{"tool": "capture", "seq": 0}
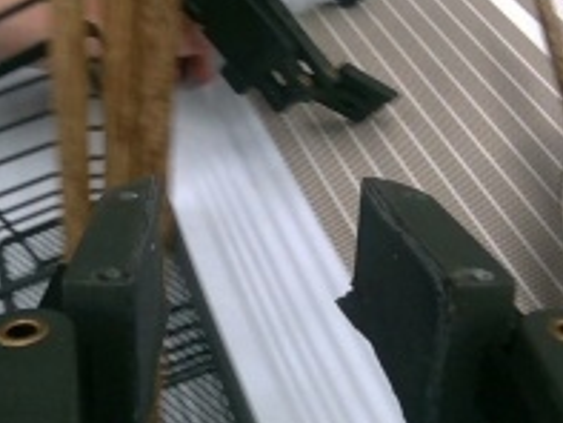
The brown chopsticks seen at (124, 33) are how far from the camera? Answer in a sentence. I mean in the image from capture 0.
The brown chopsticks seen at (124, 33) sit 4.4 in from the camera.
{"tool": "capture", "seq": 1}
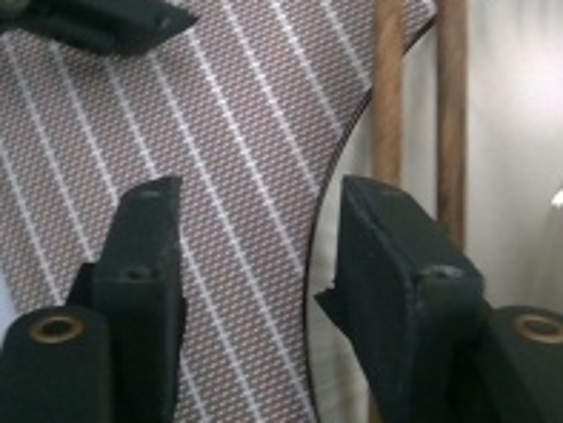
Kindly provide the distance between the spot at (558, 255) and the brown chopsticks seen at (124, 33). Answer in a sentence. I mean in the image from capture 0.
distance from the spot at (558, 255) to the brown chopsticks seen at (124, 33) is roughly 9.3 in
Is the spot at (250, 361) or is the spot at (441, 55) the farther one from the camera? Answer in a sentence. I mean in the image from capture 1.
As for the spot at (250, 361) and the spot at (441, 55), the farther away is the spot at (250, 361).
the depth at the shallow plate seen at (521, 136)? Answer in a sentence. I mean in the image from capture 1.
In camera coordinates, the shallow plate seen at (521, 136) has a depth of 6.4 in.
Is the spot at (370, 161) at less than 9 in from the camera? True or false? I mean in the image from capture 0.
False
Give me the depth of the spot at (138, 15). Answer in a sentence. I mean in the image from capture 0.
The distance between the lens and the spot at (138, 15) is 4.4 in.
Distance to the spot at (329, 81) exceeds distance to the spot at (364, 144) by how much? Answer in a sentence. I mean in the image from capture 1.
How much farther the spot at (329, 81) is than the spot at (364, 144) from the camera: 1.4 in.
